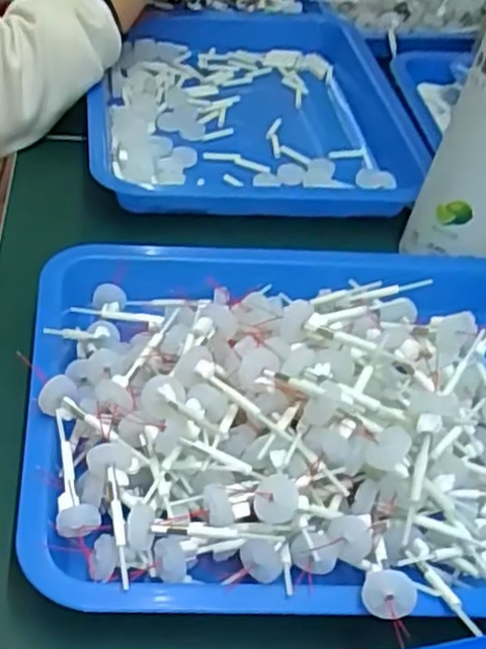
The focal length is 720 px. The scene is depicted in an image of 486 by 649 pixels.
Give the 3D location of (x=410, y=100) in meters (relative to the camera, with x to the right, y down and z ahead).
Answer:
(0.152, -0.204, 0.805)

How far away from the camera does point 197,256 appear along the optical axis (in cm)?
49.4

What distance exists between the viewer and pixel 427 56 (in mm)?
796

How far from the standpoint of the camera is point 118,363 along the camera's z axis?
39.1 cm

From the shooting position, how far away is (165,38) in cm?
79.7

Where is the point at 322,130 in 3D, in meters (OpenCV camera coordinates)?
(0.064, -0.166, 0.729)

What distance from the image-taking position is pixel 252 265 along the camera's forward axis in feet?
1.641

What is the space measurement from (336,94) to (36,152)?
315 mm

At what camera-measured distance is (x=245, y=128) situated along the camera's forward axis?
0.702 meters

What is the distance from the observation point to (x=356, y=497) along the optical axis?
35.1 cm

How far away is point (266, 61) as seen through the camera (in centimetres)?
80.6

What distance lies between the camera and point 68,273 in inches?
18.19

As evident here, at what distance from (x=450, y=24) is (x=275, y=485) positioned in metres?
0.671

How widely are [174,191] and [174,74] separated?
0.814 feet

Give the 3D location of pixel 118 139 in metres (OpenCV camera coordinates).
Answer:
(-0.104, -0.143, 0.615)

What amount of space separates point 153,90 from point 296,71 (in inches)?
6.38

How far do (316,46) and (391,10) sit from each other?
0.091m

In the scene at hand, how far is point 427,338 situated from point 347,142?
1.032ft
